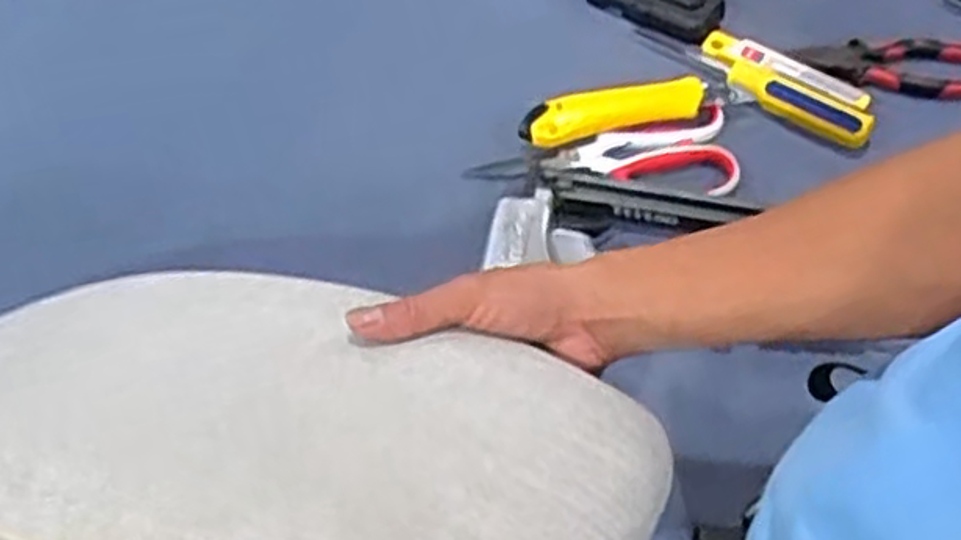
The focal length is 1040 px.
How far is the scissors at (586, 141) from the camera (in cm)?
74.5
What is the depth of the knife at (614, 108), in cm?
76.5
